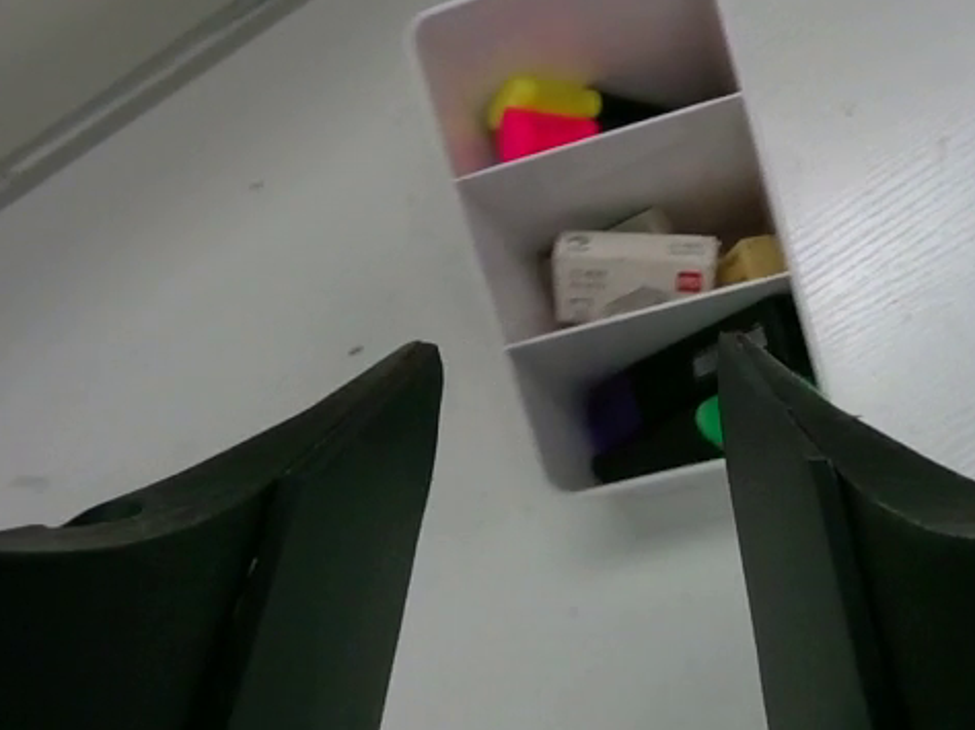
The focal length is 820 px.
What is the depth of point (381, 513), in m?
0.11
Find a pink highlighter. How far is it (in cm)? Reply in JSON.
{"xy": [527, 132], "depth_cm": 26.9}
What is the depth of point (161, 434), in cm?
38.7
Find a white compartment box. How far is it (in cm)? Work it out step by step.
Position in the image: (624, 17)
Edge pixels: (478, 255), (760, 168)
Size in the image = √((760 - 478)² + (255 - 168)²) = 295 px
Actual size ≈ 9.9 cm
Distance from the camera = focal length · actual size / size in the image = 820 · 9.9 / 295 = 27.5 cm
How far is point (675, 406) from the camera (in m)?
0.28
